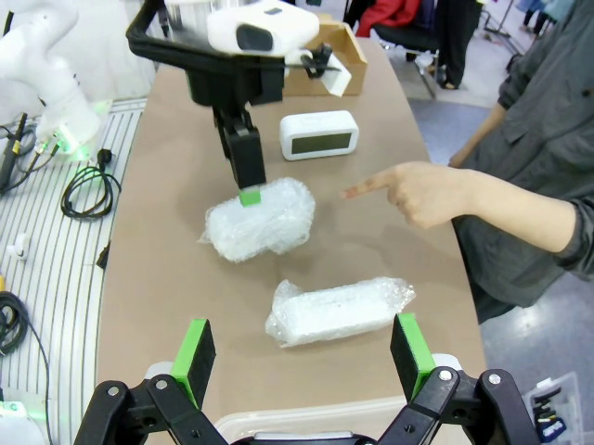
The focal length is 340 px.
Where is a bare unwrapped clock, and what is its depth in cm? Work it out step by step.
Pixel: (320, 134)
Opposite edges: (279, 139), (358, 129)
Size in pixels = √((358 - 279)² + (139 - 129)²) = 80 px
True size ≈ 14.1 cm
Depth = focal length × true size / size in pixels = 340 × 14.1 / 80 = 59.9 cm
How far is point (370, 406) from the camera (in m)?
0.394
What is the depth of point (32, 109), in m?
1.537
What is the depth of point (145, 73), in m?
1.776
